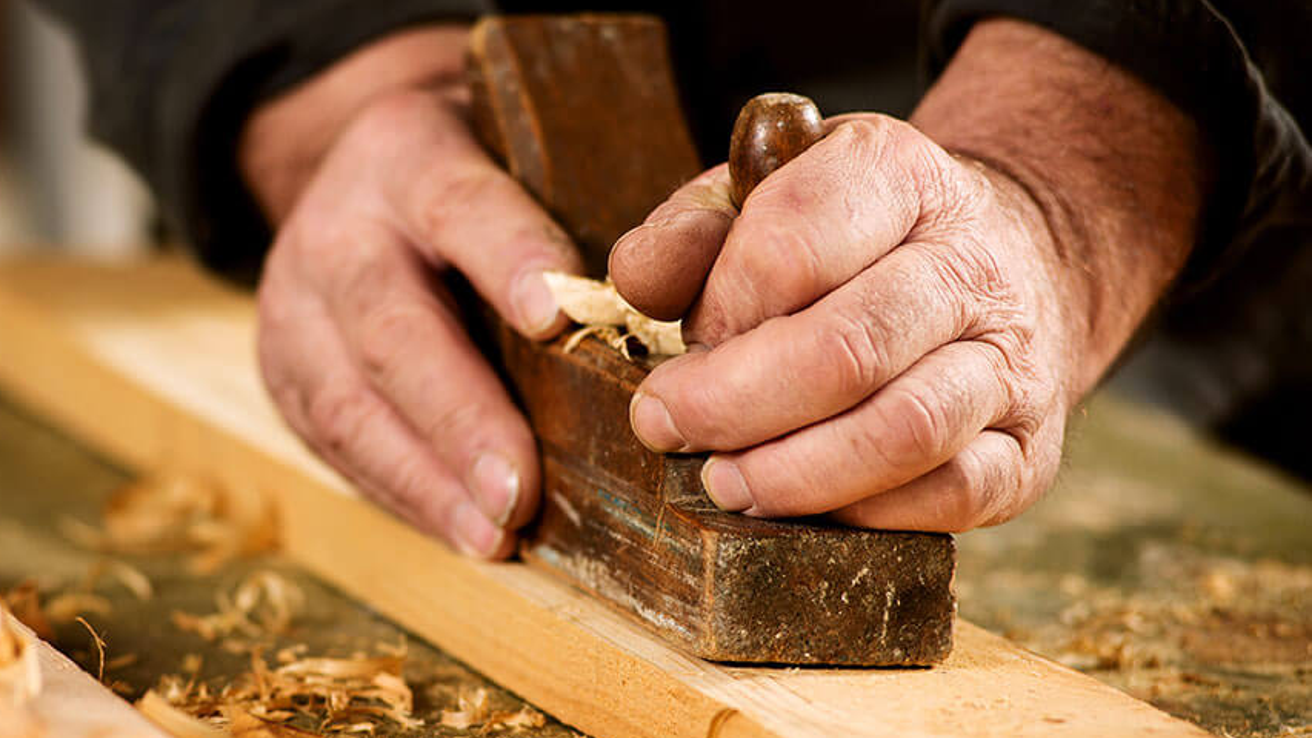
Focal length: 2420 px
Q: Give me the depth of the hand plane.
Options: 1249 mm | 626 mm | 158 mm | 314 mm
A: 626 mm
